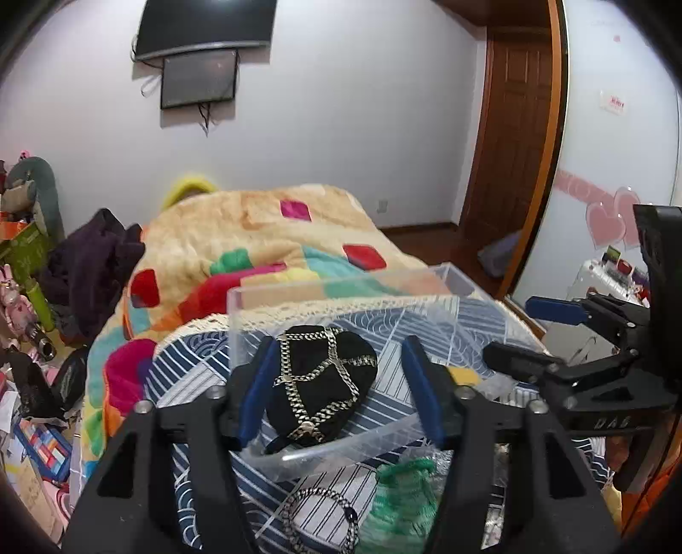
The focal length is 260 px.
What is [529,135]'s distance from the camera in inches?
51.96

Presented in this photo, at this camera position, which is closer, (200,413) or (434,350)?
(200,413)

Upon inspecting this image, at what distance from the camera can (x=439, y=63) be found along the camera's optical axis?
1344mm

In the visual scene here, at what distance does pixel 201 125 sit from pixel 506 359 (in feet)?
4.838

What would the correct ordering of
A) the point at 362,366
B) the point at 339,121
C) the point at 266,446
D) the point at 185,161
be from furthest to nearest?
1. the point at 339,121
2. the point at 185,161
3. the point at 362,366
4. the point at 266,446

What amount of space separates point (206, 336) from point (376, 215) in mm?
1732

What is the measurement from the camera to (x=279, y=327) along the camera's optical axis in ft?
0.944

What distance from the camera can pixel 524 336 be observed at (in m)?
0.210

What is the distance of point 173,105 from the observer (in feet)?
2.807

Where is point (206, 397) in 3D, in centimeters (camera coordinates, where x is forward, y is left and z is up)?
(6.8, 4.3, -3.9)

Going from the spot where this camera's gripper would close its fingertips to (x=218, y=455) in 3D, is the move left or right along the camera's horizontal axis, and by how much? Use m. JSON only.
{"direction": "left", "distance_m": 0.030}

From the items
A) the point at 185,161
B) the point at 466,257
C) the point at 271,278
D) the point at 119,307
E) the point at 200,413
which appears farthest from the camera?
the point at 466,257

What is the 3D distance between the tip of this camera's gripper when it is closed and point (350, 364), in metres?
0.094

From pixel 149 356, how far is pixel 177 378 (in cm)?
21.5

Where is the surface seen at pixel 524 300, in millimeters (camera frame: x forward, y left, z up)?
(1162, -982, -132)

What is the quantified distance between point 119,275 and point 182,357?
1.400ft

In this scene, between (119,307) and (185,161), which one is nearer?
(119,307)

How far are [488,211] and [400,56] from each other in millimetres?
1372

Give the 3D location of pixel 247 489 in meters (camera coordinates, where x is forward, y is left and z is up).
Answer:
(0.135, 0.069, -0.156)

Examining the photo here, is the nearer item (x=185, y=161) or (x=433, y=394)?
(x=433, y=394)

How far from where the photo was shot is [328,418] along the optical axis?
0.168 meters

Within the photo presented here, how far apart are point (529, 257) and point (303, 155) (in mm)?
1367

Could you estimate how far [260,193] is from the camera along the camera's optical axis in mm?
733

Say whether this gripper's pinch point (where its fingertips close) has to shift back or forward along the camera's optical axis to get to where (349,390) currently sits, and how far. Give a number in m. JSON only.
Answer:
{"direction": "forward", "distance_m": 0.055}

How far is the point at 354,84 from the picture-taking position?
4.118ft

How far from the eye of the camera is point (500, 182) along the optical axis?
1692mm

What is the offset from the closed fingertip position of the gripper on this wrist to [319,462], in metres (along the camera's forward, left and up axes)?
(0.002, 0.014, -0.081)
